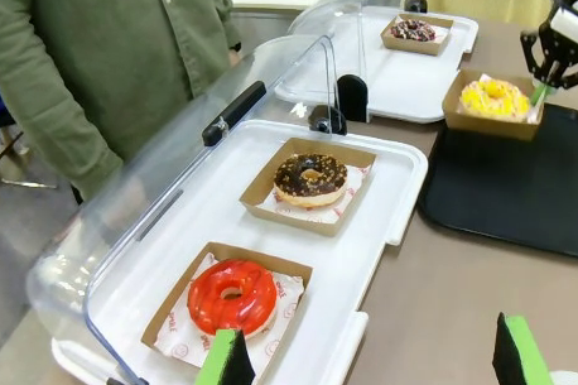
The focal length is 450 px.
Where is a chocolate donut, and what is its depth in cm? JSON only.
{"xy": [309, 181], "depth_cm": 57.3}
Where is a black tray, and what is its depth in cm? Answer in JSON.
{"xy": [540, 193], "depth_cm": 58.0}
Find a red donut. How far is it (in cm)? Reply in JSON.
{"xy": [234, 296], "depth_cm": 44.9}
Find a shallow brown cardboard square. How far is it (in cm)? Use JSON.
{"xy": [352, 157], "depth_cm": 62.2}
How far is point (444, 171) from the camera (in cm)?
62.1
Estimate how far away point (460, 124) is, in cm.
63.6
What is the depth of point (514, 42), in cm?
94.7
